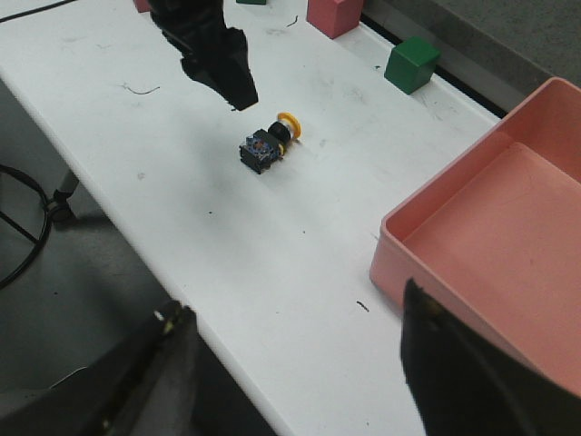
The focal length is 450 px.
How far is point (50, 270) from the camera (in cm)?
128.0
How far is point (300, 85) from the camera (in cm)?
62.2
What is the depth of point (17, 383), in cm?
110.8
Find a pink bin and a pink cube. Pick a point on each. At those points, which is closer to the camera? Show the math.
Pink bin: at (487, 236), depth ~ 49.7 cm
Pink cube: at (333, 17), depth ~ 65.1 cm
Depths: 49.7 < 65.1
Closer to the camera: pink bin
